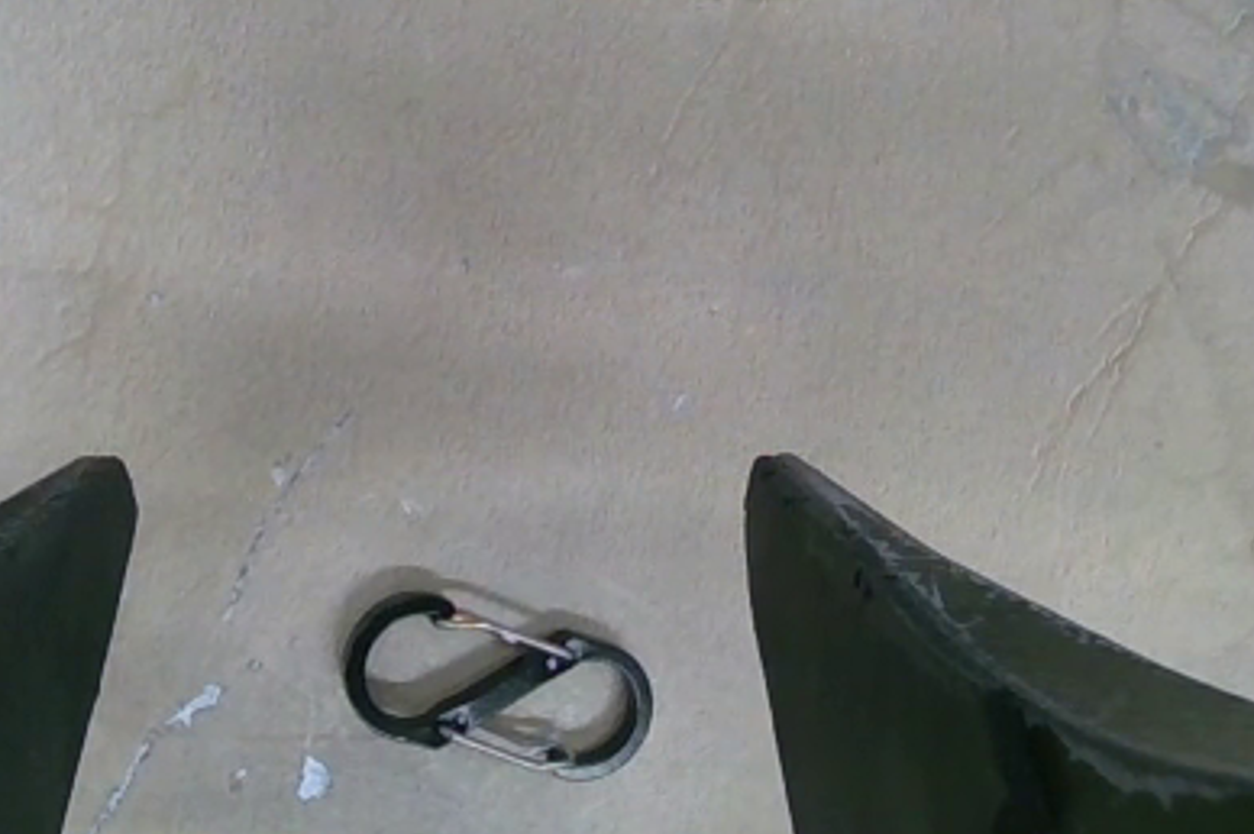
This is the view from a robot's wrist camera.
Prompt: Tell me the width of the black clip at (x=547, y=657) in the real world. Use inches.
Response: 0.7 in

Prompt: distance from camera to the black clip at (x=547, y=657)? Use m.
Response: 0.196 m

